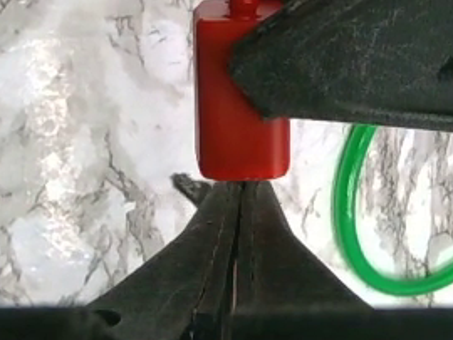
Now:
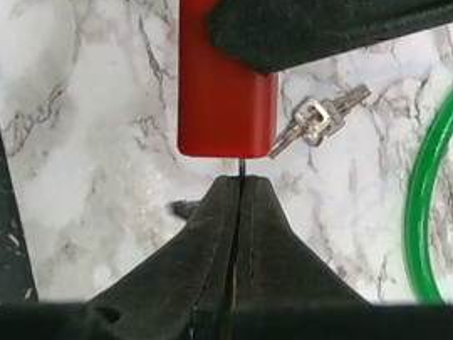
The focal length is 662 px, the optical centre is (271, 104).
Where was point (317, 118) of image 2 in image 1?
hidden
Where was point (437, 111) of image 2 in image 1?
hidden
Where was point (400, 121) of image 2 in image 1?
hidden
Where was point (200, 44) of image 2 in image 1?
moved
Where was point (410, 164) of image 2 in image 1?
hidden
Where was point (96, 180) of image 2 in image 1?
[62, 68]
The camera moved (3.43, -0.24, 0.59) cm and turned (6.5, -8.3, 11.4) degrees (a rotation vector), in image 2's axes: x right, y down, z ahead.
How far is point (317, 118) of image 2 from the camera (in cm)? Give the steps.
Same point in image 1: hidden, so can't triangulate
Depth by eye ≈ 37.7 cm
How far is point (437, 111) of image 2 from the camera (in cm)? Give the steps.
Same point in image 1: hidden, so can't triangulate
Depth by eye ≈ 41.2 cm
